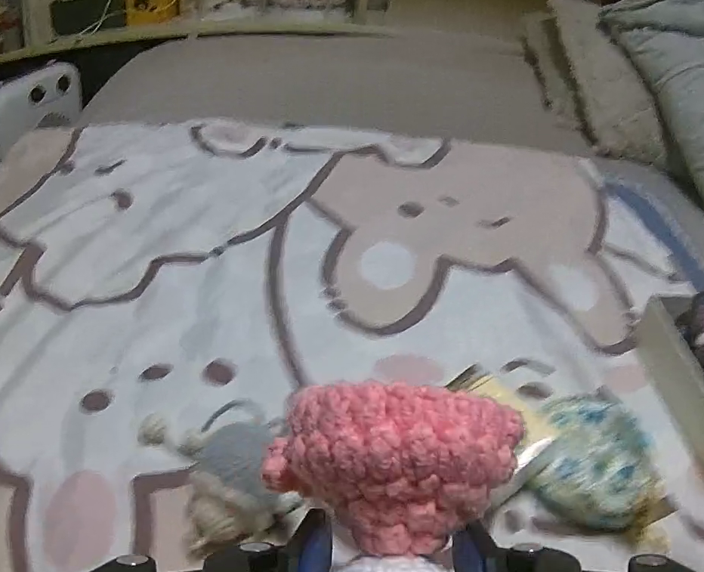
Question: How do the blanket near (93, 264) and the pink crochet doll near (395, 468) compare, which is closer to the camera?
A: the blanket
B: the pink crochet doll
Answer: B

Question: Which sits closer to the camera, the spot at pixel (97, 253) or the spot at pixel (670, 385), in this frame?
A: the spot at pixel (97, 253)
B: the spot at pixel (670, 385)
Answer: B

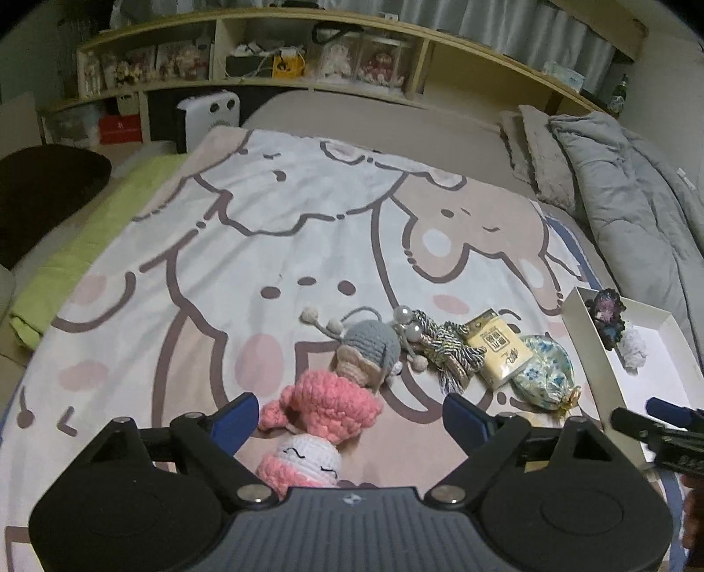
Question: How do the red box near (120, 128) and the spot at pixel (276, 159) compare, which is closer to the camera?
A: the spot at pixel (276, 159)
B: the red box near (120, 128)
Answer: A

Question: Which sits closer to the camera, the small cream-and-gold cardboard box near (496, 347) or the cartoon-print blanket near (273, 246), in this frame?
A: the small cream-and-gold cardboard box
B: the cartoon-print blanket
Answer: A

